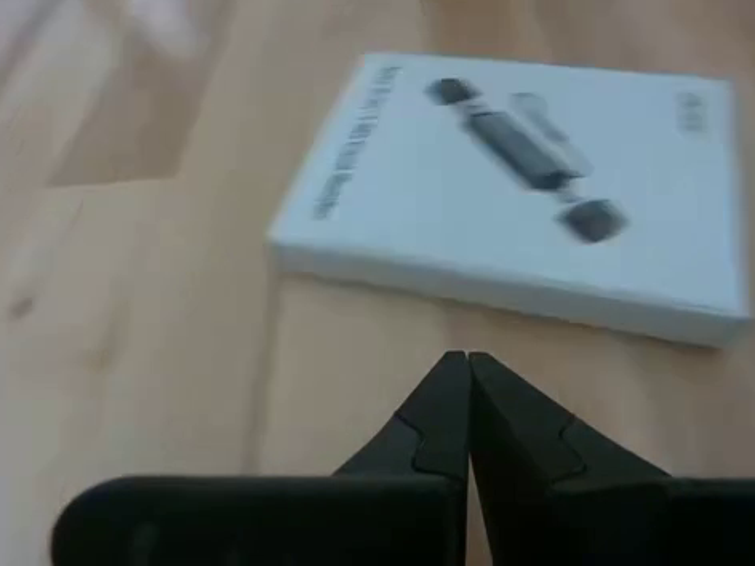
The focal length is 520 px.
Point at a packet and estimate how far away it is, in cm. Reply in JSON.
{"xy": [520, 191], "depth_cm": 13.3}
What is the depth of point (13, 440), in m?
0.127
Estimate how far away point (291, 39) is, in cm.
21.8
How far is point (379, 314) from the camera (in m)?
0.138
